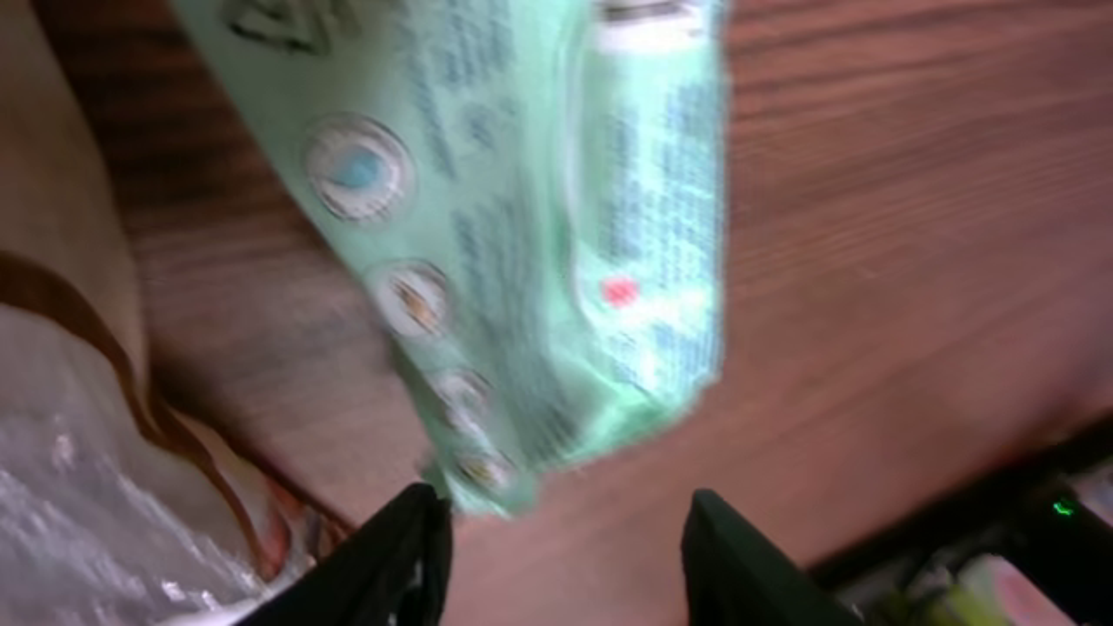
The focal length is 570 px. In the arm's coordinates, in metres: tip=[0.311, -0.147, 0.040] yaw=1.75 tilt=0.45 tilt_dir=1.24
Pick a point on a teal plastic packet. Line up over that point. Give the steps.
Teal plastic packet: pixel (534, 124)
Spot straight below the gripper: (513, 429)
Gap right in the picture ≈ 0.009 m
Gap up in the picture ≈ 0.056 m
Picture right, in the arm's axes = (cos(yaw), sin(yaw)) = (cos(1.75), sin(1.75)) = (-0.178, 0.984)
Picture up, in the arm's axes = (-sin(yaw), cos(yaw)) = (-0.984, -0.178)
Move = gap right × picture right + gap up × picture up = 0.009 × (-0.178, 0.984) + 0.056 × (-0.984, -0.178) = (-0.057, -0.001) m
Target = tip + move = (0.311, -0.147) + (-0.057, -0.001) = (0.254, -0.148) m
Distance to move = √((-0.057)² + (-0.001)²) = 0.057 m
Lined up before moving (within 0.02 m)? 0.057 ≥ 0.02, so no
